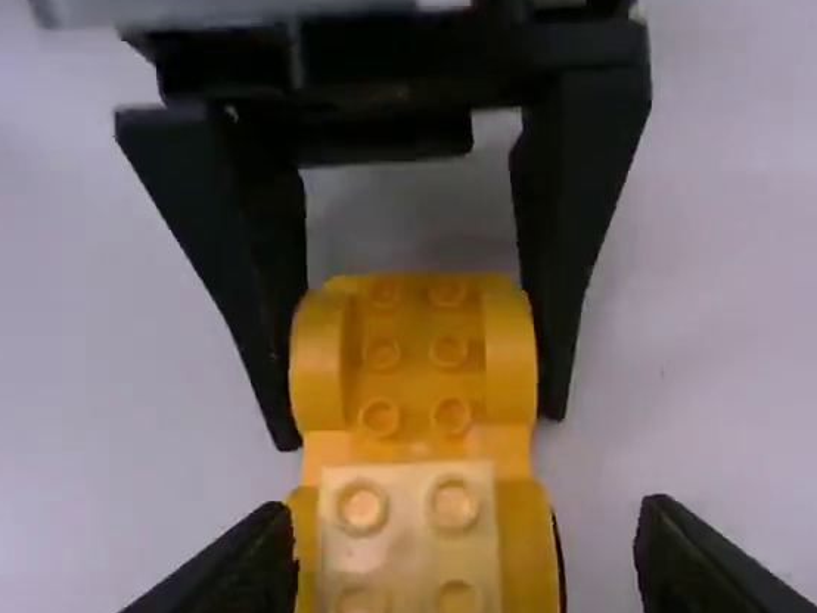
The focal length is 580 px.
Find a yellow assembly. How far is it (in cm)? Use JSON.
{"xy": [428, 554], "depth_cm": 10.4}
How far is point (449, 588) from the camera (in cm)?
10.2
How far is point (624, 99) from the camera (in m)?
0.11
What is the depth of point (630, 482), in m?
0.15
